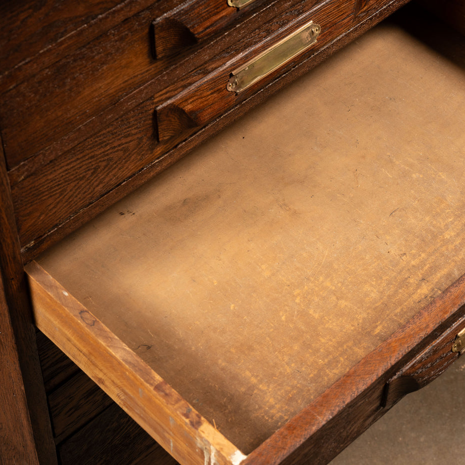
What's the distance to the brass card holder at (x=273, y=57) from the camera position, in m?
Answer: 0.880 m.
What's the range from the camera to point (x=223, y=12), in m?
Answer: 0.810 m.
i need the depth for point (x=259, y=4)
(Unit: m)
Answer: 0.836 m.
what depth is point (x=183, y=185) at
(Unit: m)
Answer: 0.912 m.
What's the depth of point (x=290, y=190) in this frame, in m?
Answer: 0.921 m.
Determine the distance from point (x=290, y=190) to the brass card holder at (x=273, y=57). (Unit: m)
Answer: 0.094 m.
